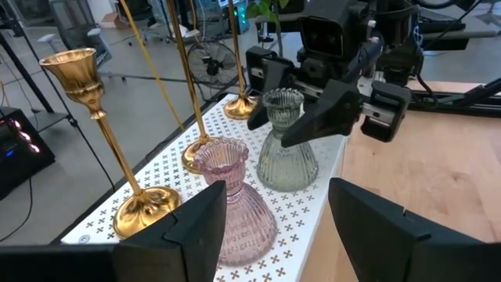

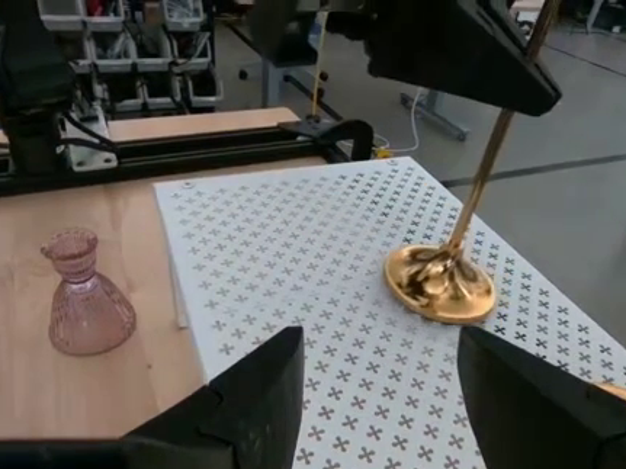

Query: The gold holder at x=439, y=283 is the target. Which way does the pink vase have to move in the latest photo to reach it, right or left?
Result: right
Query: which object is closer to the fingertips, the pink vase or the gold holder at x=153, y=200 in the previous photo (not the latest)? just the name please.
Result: the pink vase
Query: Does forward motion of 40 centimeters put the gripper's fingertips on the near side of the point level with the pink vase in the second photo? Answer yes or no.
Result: no
